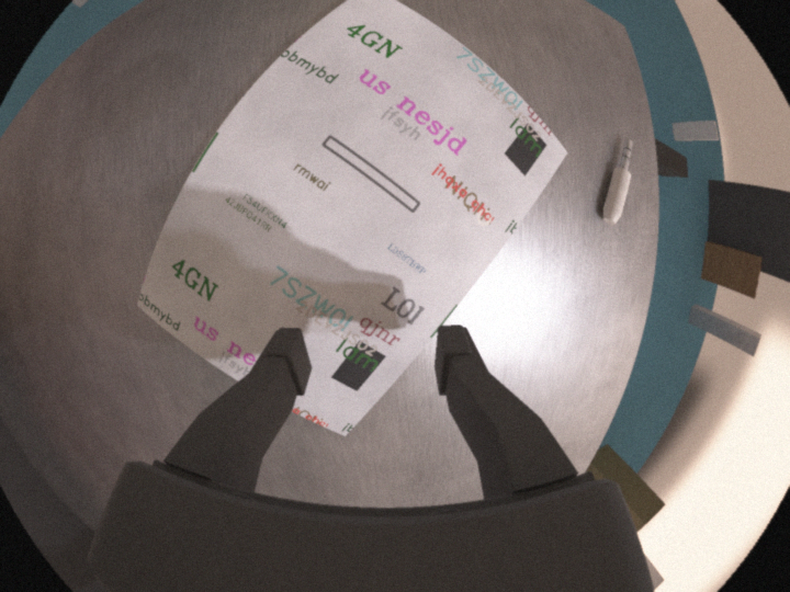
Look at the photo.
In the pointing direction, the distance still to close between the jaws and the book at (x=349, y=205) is 3.0cm.
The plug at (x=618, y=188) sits 18.0cm from the gripper's fingertips.
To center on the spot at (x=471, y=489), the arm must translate right.
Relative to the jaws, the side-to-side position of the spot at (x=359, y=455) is 1.5cm to the left.
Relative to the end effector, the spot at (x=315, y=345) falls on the left.
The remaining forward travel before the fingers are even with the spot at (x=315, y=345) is 1.4cm.
